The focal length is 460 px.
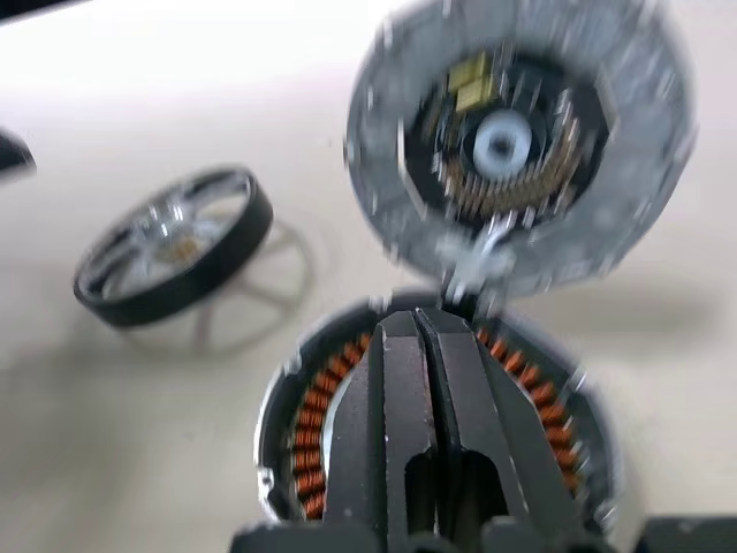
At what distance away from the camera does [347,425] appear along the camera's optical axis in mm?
66

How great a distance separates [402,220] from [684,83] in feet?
0.265

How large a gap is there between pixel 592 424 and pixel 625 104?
0.281 feet

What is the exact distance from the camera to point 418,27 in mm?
123

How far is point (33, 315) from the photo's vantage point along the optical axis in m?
0.196

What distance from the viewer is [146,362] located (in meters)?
0.175

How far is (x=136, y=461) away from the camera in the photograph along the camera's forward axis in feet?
0.487

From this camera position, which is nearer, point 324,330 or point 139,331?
point 324,330

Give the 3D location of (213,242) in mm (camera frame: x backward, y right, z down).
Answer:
(-160, -52, -12)

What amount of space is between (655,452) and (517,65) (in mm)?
122

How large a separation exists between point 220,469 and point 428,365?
10.0cm

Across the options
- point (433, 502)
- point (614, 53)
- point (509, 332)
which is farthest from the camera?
point (509, 332)

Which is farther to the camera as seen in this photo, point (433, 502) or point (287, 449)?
point (287, 449)

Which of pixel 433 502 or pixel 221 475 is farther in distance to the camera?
pixel 221 475

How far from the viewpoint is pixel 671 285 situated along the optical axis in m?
0.179

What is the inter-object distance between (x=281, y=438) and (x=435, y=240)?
0.247 feet

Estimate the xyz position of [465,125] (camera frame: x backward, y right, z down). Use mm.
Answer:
(-133, 30, -44)

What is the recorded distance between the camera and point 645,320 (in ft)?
0.555

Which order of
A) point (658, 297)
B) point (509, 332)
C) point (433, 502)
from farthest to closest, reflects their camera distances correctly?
point (658, 297), point (509, 332), point (433, 502)

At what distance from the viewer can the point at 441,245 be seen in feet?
0.470

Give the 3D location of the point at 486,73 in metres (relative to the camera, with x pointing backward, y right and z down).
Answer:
(-0.126, 0.035, -0.057)

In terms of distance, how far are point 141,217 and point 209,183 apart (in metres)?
0.032

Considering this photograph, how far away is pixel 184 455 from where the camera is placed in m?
0.149
